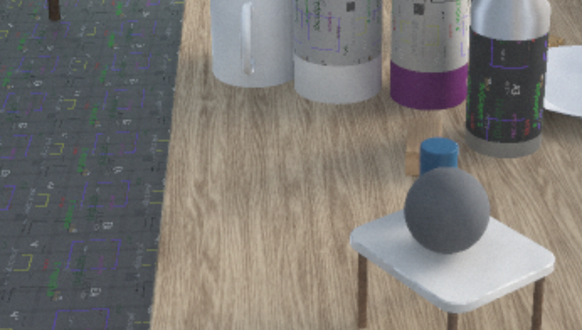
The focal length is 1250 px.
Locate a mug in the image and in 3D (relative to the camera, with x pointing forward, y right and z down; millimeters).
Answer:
[253,22], at (1225, -37, -140)

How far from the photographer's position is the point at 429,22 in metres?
1.16

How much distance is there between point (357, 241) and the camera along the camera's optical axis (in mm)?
847

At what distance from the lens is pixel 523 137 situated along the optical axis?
43.47 inches

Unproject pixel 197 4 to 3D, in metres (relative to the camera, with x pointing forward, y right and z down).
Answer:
(1.475, -0.111, -0.190)

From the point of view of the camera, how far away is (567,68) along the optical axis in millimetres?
1270

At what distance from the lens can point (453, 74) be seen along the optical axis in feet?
3.91

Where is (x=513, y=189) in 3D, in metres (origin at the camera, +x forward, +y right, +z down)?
(1.061, 0.190, 0.021)

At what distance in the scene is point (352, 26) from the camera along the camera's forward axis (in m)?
1.18

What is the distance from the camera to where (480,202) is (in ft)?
2.64

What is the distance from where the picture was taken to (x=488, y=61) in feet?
3.53
